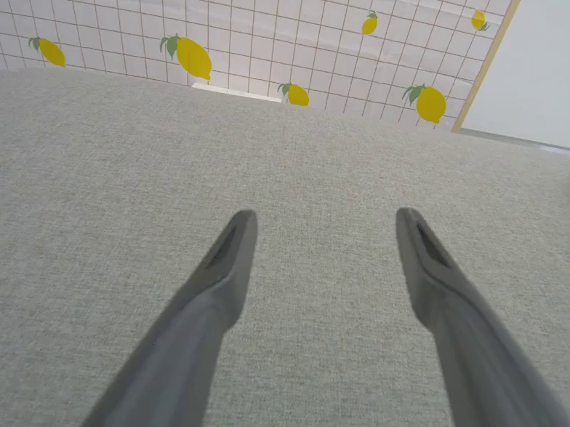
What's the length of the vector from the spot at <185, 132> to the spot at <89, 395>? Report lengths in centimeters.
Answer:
20.2
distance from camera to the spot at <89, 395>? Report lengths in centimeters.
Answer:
14.7
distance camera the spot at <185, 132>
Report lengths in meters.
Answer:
0.294
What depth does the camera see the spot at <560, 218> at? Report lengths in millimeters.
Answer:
270
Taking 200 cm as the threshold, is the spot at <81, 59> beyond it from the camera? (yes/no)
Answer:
no
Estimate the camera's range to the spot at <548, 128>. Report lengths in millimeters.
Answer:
1028
